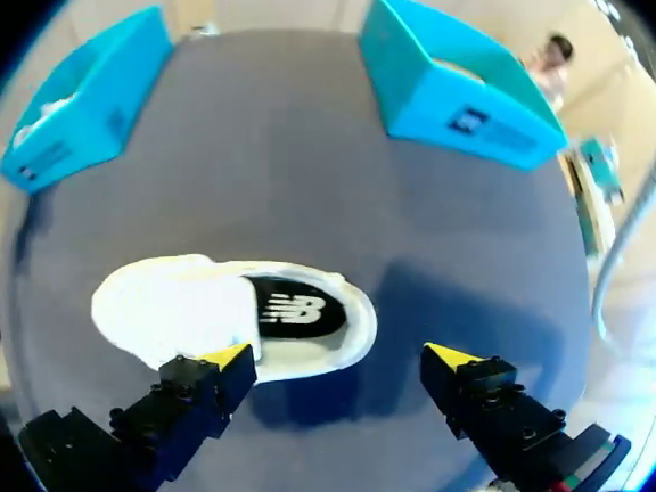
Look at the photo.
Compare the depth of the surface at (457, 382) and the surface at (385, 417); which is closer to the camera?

The surface at (457, 382).

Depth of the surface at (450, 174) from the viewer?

32.3cm.

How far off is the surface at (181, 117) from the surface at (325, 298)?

32.8cm.

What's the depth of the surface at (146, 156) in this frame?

24.9cm.

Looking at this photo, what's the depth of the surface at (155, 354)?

12.6cm.

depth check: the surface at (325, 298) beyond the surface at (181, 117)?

No.

